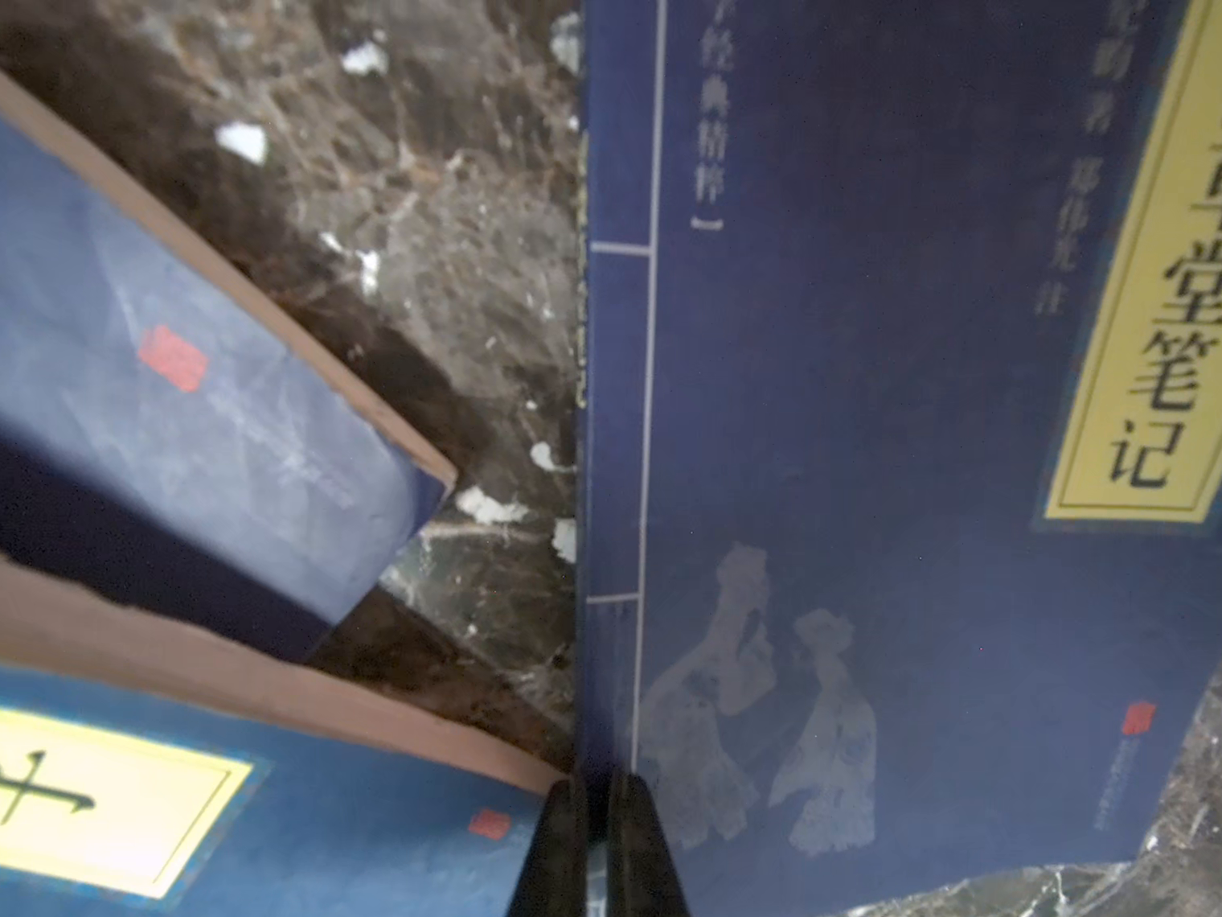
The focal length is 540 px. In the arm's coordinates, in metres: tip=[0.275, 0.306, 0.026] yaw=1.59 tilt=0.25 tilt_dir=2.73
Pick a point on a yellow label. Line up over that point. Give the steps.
Yellow label: at (1218, 319)
Going straight down, the gripper lands at: (582, 790)
Error right in the picture ≈ 0.106 m
Error up in the picture ≈ 0.078 m
Picture right, in the arm's axes = (cos(yaw), sin(yaw)) = (cos(1.59), sin(1.59)) = (-0.019, 1.000)
Picture up, in the arm's axes = (-sin(yaw), cos(yaw)) = (-1.000, -0.019)
Move = error right × picture right + error up × picture up = 0.106 × (-0.019, 1.000) + 0.078 × (-1.000, -0.019) = (-0.080, 0.105) m
New position = tip + move = (0.275, 0.306) + (-0.080, 0.105) = (0.195, 0.411) m
Distance to move = √((-0.080)² + 0.105²) = 0.132 m
Already lined up (within 0.02 m)? 0.132 ≥ 0.02, so no
